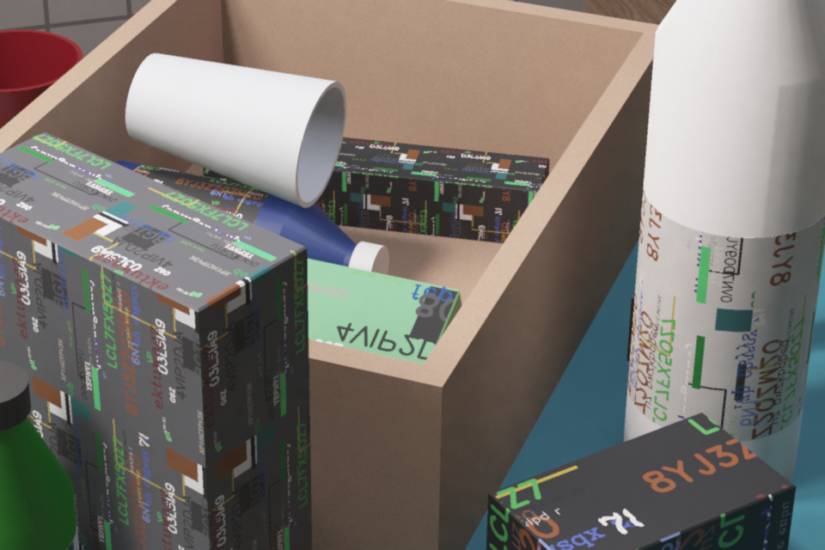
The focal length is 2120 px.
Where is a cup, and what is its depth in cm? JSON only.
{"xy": [241, 122], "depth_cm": 113.1}
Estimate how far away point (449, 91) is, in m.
1.30
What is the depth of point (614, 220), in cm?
119.7
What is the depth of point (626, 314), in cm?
120.1
